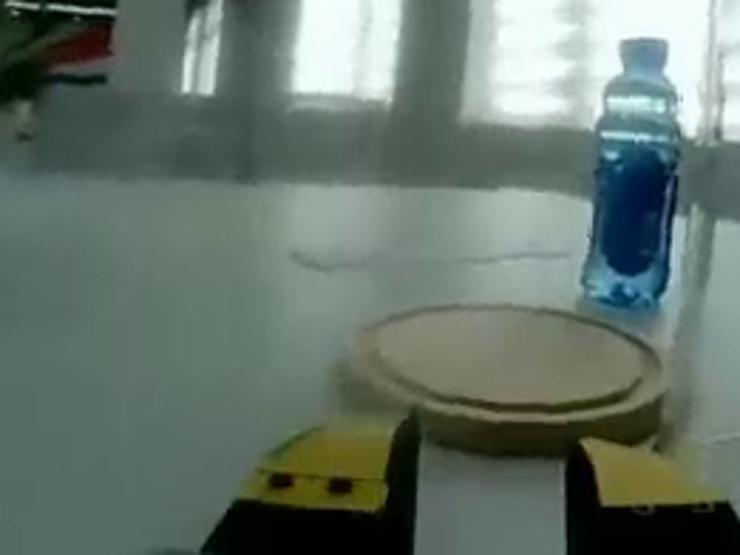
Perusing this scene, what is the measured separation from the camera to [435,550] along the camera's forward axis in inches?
6.69

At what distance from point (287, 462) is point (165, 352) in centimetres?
24.6

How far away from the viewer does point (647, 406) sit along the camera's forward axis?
0.232m

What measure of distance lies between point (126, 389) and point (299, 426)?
0.292ft

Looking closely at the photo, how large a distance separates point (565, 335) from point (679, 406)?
8.1cm

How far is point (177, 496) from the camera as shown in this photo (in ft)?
0.627

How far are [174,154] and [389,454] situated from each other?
118.4 cm

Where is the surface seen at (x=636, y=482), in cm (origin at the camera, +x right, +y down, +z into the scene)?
(4.3, 3.7, 9.1)

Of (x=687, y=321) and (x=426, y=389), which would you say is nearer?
(x=426, y=389)

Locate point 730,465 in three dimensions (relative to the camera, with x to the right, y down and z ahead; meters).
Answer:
(0.136, 0.081, 0.200)

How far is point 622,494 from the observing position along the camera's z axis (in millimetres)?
89

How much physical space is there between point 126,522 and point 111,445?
53 millimetres

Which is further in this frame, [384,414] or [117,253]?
[117,253]

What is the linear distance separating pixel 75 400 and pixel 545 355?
23.0 centimetres

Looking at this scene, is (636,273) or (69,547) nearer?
(69,547)

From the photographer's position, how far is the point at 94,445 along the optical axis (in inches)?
8.51

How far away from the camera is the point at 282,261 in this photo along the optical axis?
1.937 feet

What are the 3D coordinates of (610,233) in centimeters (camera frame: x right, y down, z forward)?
(18.9, -3.3, 44.7)

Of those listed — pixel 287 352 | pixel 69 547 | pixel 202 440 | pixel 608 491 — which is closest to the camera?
pixel 608 491

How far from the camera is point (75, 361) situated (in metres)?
0.296

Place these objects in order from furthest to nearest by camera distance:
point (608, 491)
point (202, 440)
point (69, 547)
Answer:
point (202, 440) > point (69, 547) > point (608, 491)

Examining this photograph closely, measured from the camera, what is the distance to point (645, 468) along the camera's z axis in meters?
0.095

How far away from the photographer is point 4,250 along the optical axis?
0.525 meters
